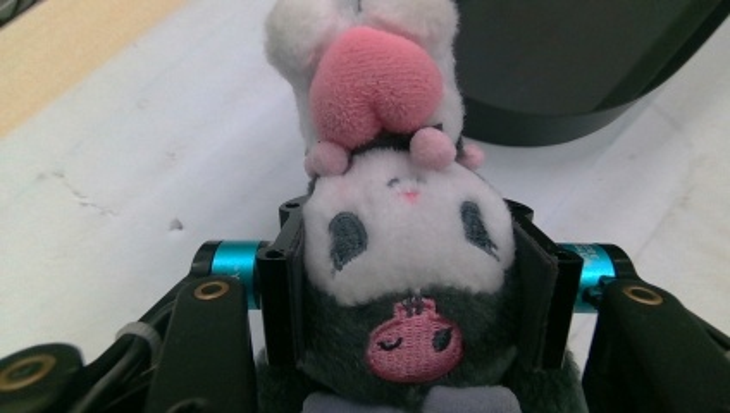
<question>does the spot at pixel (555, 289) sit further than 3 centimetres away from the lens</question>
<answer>Yes</answer>
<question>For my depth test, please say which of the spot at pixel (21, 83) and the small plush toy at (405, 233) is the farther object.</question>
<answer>The spot at pixel (21, 83)</answer>
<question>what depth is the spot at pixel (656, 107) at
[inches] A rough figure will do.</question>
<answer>7 inches</answer>
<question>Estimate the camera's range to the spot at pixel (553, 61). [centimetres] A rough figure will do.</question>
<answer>18 centimetres</answer>
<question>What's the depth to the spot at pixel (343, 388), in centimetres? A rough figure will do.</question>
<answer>7 centimetres</answer>
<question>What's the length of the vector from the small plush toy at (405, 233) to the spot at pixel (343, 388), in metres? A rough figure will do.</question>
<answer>0.03 metres</answer>
